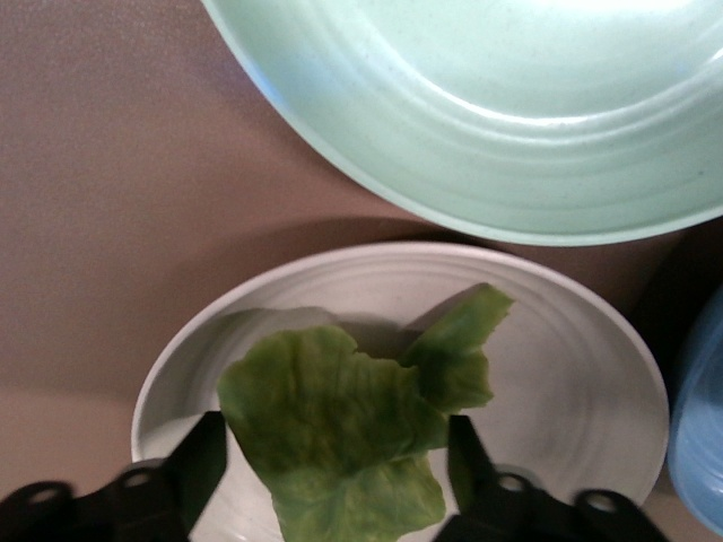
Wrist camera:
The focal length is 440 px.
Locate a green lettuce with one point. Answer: <340, 429>
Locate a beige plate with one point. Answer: <565, 339>
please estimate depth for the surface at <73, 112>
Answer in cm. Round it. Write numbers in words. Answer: Thirteen centimetres.
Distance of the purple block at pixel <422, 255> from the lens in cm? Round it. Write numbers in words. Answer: No purple block in this image.
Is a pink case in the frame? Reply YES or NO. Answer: NO.
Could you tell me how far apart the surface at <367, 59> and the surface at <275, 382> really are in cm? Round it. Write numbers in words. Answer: Nine centimetres.
